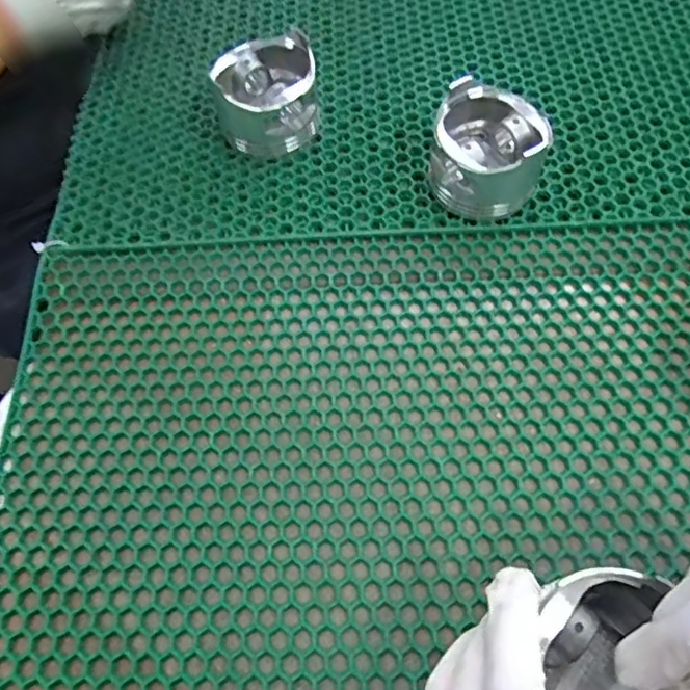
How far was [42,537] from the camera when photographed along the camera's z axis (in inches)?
12.36

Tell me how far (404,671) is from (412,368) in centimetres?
16.0

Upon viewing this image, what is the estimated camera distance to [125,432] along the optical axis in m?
0.340

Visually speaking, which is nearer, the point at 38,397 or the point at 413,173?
the point at 38,397

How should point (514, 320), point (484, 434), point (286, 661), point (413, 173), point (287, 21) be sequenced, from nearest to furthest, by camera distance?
1. point (286, 661)
2. point (484, 434)
3. point (514, 320)
4. point (413, 173)
5. point (287, 21)

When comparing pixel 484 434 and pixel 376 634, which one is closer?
pixel 376 634

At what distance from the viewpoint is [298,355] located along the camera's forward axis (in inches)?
14.11

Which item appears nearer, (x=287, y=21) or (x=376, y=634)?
(x=376, y=634)

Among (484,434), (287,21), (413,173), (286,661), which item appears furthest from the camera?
(287,21)

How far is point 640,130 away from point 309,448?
332mm

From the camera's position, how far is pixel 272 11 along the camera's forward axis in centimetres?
50.4

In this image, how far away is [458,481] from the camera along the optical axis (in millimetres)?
321

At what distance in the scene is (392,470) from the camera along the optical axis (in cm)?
32.4

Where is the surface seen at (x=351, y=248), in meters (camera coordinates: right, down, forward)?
(0.004, -0.064, 0.390)

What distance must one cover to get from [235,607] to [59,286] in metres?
0.233

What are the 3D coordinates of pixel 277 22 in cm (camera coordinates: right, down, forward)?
(-5.7, -27.4, 49.9)

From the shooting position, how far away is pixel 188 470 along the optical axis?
328mm

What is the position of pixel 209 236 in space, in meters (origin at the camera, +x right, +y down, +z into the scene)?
(-0.092, -0.074, 0.398)

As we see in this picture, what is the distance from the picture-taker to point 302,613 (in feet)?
0.961

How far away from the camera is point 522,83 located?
45.2cm

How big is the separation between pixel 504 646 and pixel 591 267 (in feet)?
0.810

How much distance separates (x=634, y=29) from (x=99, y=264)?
1.485 ft

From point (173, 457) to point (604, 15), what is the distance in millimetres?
482
